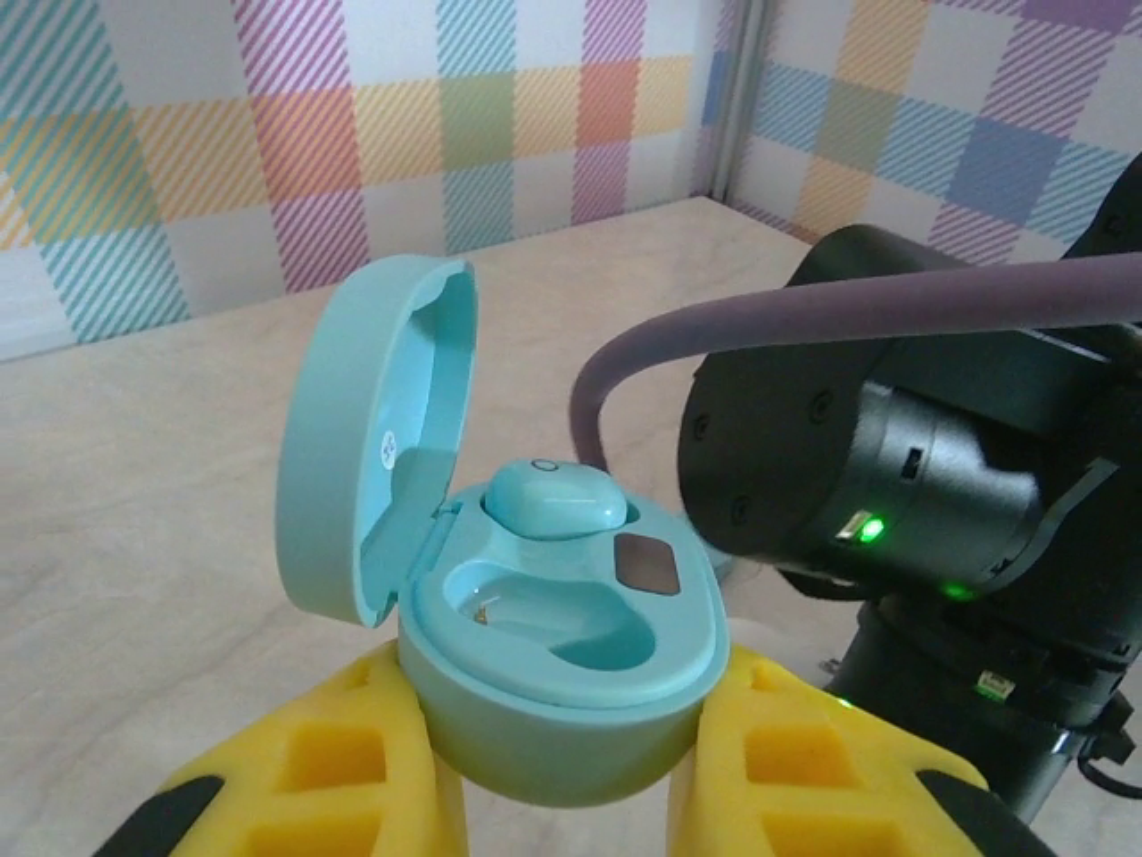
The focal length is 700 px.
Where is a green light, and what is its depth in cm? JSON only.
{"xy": [875, 527], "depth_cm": 12.8}
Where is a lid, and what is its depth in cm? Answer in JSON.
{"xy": [375, 424], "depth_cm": 6.3}
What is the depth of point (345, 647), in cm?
36.0
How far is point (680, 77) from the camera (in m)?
0.85
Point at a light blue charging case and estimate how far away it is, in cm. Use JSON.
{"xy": [577, 704], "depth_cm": 6.7}
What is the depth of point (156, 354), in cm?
55.3
